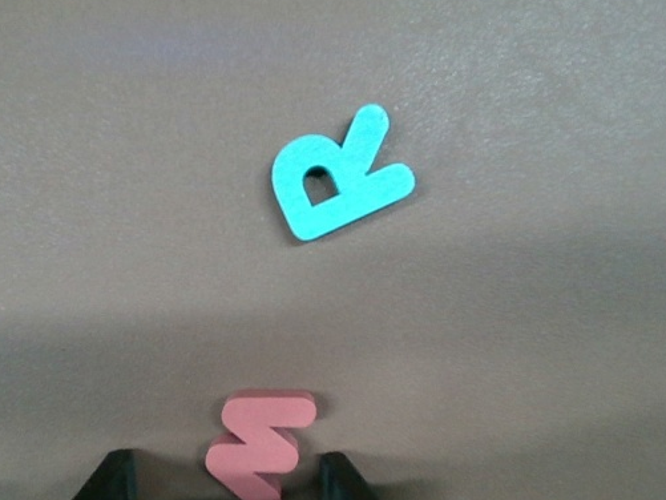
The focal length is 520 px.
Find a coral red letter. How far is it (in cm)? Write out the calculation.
Location: (261, 448)
Endpoints: (237, 496), (277, 391)
Span in the image = √((277 - 237)² + (496 - 391)²) = 112 px
Physical span ≈ 3.3 cm
Depth = focal length × physical span / span in the image = 520 × 3.3 / 112 = 15.3 cm
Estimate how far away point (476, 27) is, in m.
0.134
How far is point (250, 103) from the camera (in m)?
0.139
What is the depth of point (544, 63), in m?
0.134
